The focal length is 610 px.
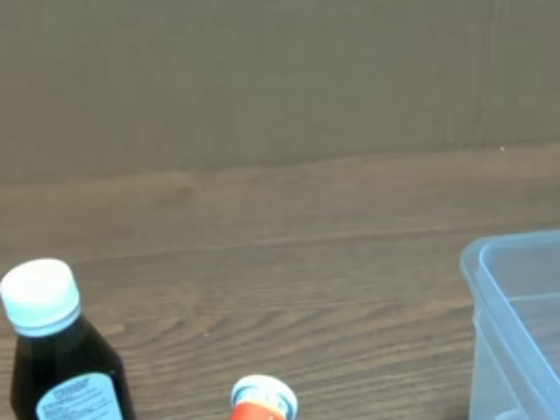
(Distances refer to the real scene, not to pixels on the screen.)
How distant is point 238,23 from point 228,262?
22.8 centimetres

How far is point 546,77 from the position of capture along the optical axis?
599 mm

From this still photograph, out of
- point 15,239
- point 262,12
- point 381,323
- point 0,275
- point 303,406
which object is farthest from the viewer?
point 262,12

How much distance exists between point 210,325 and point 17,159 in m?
0.326

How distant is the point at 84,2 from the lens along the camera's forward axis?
0.535 meters

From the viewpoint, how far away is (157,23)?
54.8 centimetres

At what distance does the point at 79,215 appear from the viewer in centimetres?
54.3

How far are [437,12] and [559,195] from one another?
0.194 meters

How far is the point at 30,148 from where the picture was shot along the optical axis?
59.4 centimetres

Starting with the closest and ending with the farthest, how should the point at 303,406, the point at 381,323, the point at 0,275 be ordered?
the point at 303,406
the point at 381,323
the point at 0,275

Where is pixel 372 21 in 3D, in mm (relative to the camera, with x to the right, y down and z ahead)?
(82, -168, 562)

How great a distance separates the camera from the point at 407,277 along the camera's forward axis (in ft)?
1.400

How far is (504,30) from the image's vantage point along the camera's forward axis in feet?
1.886

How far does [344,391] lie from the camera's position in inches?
13.07

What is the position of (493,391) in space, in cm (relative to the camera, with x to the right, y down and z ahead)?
(9.1, 7.7, 25.7)

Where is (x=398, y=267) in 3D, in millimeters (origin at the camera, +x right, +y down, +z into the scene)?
(84, 42, 439)

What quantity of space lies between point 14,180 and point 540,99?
529 millimetres

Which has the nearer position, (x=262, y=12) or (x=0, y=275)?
(x=0, y=275)

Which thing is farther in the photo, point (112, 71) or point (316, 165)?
point (316, 165)

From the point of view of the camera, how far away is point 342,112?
60.1cm

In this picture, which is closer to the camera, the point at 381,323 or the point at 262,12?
the point at 381,323

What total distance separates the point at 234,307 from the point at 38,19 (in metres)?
0.326

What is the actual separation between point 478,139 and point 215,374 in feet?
1.310
